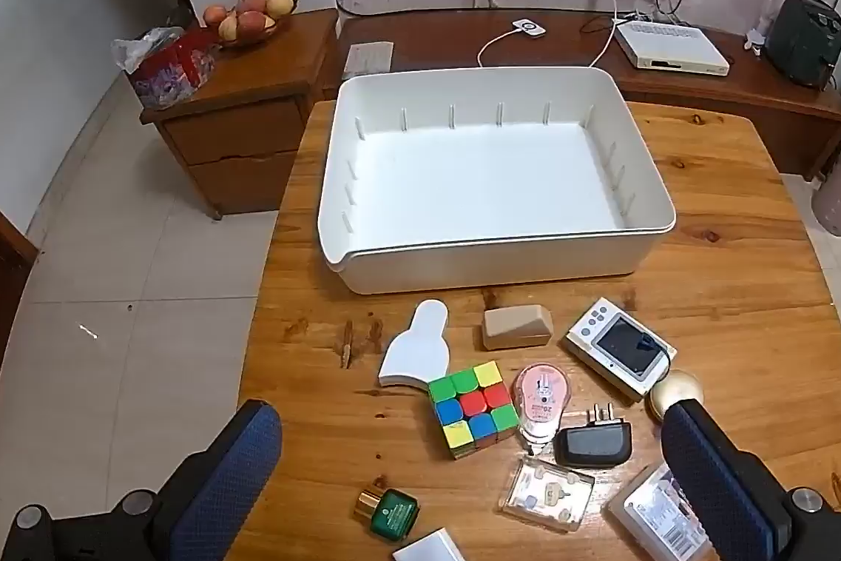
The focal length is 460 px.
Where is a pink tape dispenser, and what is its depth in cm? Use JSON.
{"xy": [541, 394], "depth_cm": 36.5}
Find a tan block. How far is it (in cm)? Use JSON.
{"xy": [517, 328], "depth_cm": 37.4}
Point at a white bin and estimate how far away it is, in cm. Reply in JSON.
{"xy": [495, 245], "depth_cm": 36.4}
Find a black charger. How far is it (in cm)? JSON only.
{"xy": [593, 442], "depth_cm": 33.7}
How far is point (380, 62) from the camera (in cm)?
112.0
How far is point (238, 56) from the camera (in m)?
0.99
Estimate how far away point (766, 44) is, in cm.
121.0
